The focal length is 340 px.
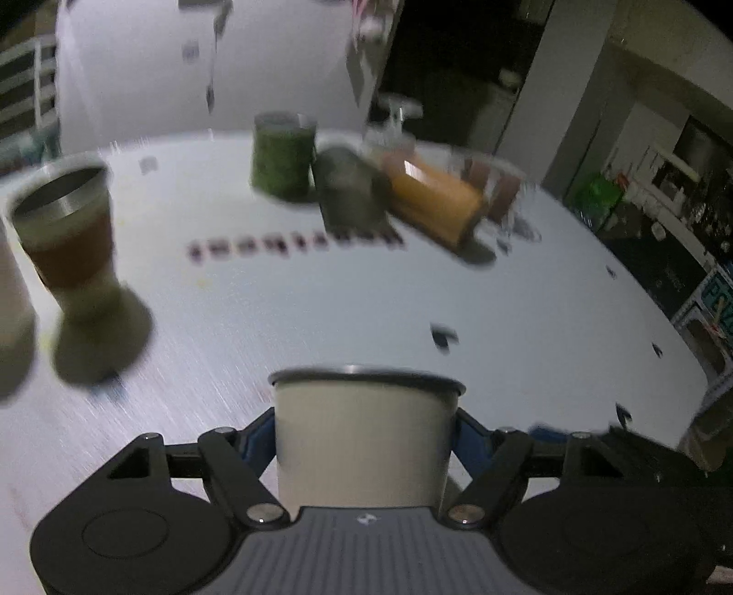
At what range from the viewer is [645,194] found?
1087 mm

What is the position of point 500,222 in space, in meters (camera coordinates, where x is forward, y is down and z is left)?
(0.425, -0.153, -0.184)

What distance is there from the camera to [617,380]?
0.29 meters

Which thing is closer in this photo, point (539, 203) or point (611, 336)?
point (611, 336)

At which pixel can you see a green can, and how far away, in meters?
[282,156], 0.313 meters

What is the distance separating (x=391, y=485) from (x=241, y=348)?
149mm

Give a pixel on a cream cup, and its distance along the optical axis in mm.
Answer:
(362,440), 104 mm

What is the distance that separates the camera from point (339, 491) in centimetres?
10.4

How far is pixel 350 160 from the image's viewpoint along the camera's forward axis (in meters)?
0.32

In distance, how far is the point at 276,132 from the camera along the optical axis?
29.5 centimetres

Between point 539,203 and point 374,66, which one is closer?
point 539,203

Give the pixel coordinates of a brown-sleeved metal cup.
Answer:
[69, 229]

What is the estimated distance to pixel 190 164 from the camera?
373 mm

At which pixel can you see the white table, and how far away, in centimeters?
[504,321], 29.9 centimeters

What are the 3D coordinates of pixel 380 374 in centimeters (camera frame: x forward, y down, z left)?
(10.4, 1.2, -0.5)

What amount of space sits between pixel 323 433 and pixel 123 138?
3.973 feet

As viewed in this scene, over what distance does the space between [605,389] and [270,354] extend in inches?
12.03

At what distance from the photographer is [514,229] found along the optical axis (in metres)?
0.44

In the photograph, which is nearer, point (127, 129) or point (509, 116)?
point (127, 129)

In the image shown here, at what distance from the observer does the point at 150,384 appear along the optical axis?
181mm

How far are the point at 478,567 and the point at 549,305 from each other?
0.35 m
